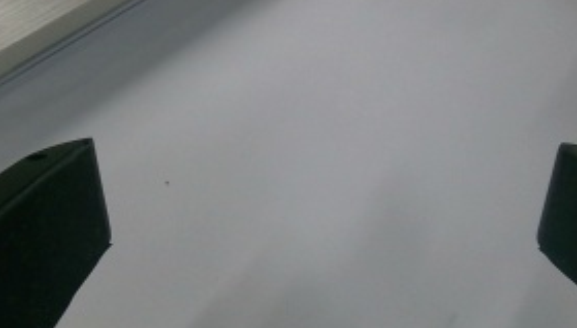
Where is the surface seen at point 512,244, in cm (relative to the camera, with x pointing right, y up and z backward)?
(7.7, -2.8, -15.2)

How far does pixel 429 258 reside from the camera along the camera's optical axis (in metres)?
0.15

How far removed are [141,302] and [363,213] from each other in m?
0.08

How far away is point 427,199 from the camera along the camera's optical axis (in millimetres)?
162

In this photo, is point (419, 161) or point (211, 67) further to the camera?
point (211, 67)

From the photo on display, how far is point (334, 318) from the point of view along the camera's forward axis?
0.14 m

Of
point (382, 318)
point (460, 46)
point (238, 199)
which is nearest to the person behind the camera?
point (382, 318)

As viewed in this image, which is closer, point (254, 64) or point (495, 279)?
point (495, 279)

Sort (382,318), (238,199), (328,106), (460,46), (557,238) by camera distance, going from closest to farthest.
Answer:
(557,238)
(382,318)
(238,199)
(328,106)
(460,46)

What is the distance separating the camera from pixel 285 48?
207mm

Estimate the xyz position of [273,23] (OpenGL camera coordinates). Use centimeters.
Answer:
(-0.7, 6.8, -21.7)

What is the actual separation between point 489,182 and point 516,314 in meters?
0.05

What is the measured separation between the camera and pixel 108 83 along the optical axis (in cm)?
19.3

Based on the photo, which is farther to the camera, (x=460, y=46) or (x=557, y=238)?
(x=460, y=46)

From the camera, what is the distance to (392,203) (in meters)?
0.16

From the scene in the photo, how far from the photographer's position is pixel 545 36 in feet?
0.70

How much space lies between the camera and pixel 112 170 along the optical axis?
0.17 metres

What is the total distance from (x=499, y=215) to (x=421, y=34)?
0.10 metres

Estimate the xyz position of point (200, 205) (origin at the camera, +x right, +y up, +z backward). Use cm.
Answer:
(-3.1, -1.5, -15.9)

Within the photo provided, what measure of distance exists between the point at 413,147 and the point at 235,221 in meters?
0.07

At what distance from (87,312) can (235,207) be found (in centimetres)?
5.7

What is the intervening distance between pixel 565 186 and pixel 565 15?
18.1 cm

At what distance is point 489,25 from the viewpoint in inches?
8.58
